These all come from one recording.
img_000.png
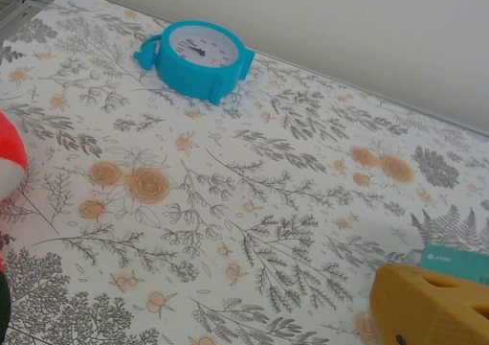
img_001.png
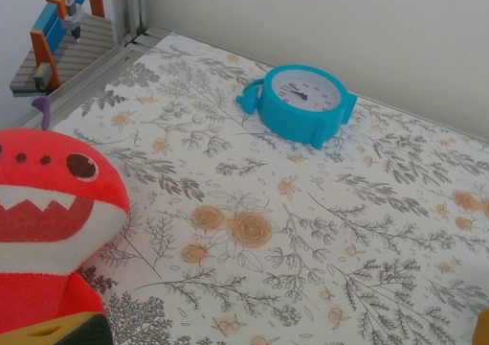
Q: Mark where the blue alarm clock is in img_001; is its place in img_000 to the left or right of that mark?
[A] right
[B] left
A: [B]
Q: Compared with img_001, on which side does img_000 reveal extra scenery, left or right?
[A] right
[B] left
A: [A]
